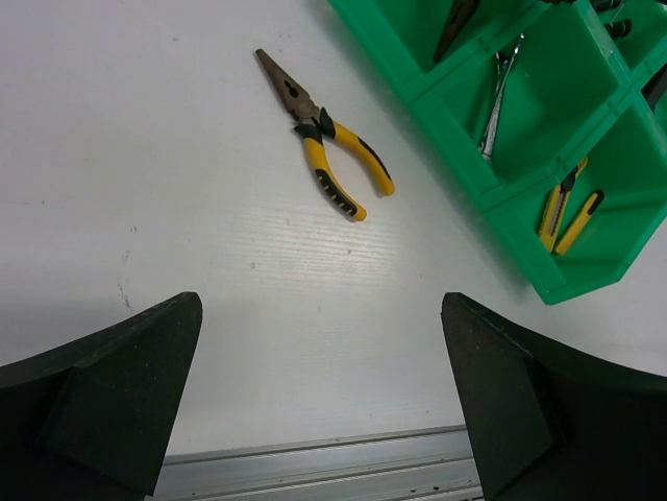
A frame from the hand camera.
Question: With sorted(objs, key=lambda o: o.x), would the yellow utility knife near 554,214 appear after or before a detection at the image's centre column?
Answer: after

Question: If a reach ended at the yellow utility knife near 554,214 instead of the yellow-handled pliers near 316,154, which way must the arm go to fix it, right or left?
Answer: left

